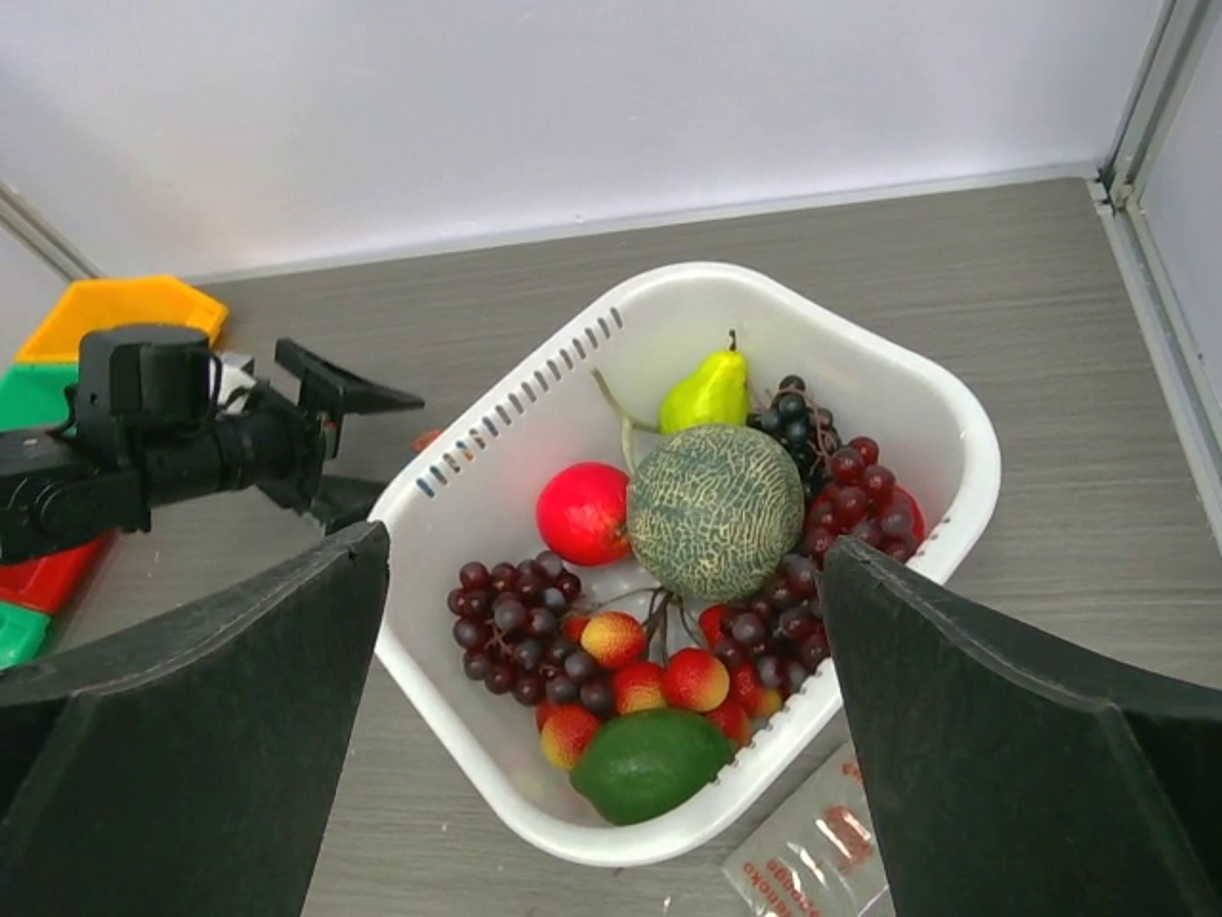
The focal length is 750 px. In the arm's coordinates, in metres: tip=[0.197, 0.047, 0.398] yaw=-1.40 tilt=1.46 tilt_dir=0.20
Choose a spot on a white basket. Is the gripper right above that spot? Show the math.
White basket: at (461, 505)
Spot straight below the gripper: (737, 776)
Error right in the image ≈ -0.178 m
Error up in the image ≈ 0.188 m
Image right, in the arm's axes = (cos(yaw), sin(yaw)) = (cos(-1.40), sin(-1.40)) = (0.170, -0.985)
Image up, in the arm's axes = (-sin(yaw), cos(yaw)) = (0.985, 0.170)
Move = error right * image right + error up * image up = -0.178 * (0.170, -0.985) + 0.188 * (0.985, 0.170) = (0.155, 0.207) m
New position = tip + move = (0.197, 0.047) + (0.155, 0.207) = (0.352, 0.254) m
Distance to move = sqrt(0.155^2 + 0.207^2) = 0.259 m
Lined up (within 0.02 m)? 0.259 >= 0.02, so no
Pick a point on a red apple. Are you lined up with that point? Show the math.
Red apple: at (583, 501)
Spot straight below the gripper: (737, 776)
Error right in the image ≈ -0.100 m
Error up in the image ≈ 0.198 m
Image right, in the arm's axes = (cos(yaw), sin(yaw)) = (cos(-1.40), sin(-1.40)) = (0.170, -0.985)
Image up, in the arm's axes = (-sin(yaw), cos(yaw)) = (0.985, 0.170)
Move = error right * image right + error up * image up = -0.100 * (0.170, -0.985) + 0.198 * (0.985, 0.170) = (0.178, 0.132) m
New position = tip + move = (0.197, 0.047) + (0.178, 0.132) = (0.375, 0.179) m
Distance to move = sqrt(0.178^2 + 0.132^2) = 0.222 m
Lined up (within 0.02 m)? 0.222 >= 0.02, so no
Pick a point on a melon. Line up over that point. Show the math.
Melon: at (715, 495)
Spot straight below the gripper: (737, 776)
Error right in the image ≈ -0.003 m
Error up in the image ≈ 0.165 m
Image right, in the arm's axes = (cos(yaw), sin(yaw)) = (cos(-1.40), sin(-1.40)) = (0.170, -0.985)
Image up, in the arm's axes = (-sin(yaw), cos(yaw)) = (0.985, 0.170)
Move = error right * image right + error up * image up = -0.003 * (0.170, -0.985) + 0.165 * (0.985, 0.170) = (0.162, 0.031) m
New position = tip + move = (0.197, 0.047) + (0.162, 0.031) = (0.359, 0.078) m
Distance to move = sqrt(0.162^2 + 0.031^2) = 0.165 m
Lined up before moving (within 0.02 m)? 0.165 >= 0.02, so no
